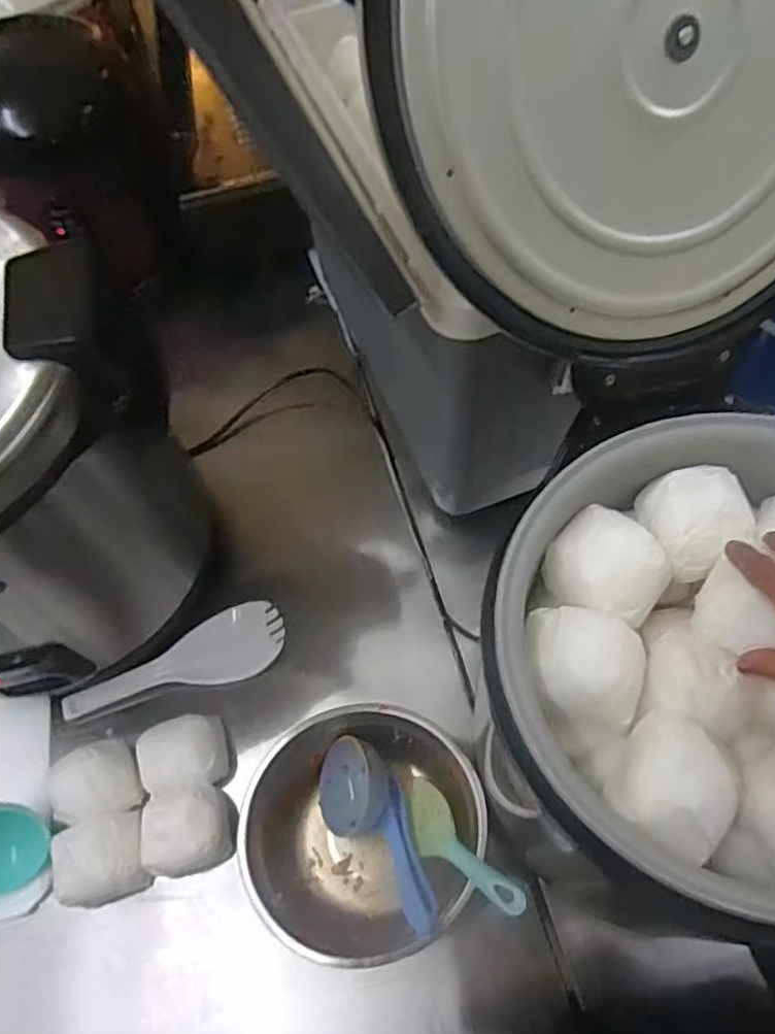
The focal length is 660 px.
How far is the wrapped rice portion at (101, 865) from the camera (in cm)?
67.5
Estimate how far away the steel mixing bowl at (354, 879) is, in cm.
66.8
